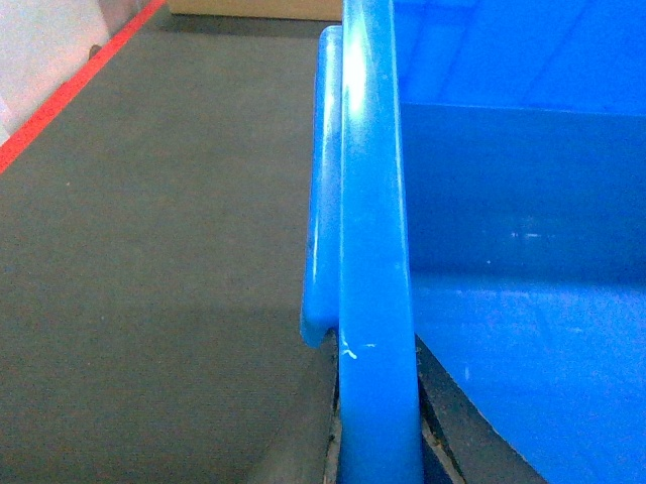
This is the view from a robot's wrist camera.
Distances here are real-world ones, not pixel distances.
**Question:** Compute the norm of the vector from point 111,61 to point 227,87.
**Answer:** 285 millimeters

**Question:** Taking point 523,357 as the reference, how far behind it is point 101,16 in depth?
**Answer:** 596 millimeters

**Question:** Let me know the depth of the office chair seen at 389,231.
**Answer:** I don't see an office chair.

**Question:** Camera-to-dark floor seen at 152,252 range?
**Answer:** 487 millimeters

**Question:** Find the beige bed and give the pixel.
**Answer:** I can't answer that: there isn't a beige bed in the photo.

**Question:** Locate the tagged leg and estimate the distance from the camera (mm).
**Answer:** There isn't a tagged leg in this view.

